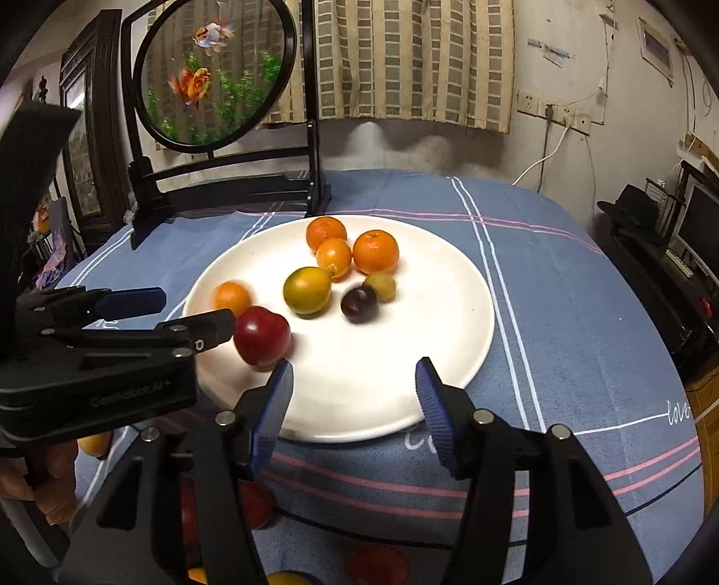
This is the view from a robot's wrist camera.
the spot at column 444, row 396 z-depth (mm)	89
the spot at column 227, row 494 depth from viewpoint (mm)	46
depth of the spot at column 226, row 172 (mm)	1036
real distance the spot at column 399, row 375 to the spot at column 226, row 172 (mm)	1196
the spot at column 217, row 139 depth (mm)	334
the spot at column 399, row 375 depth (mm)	185
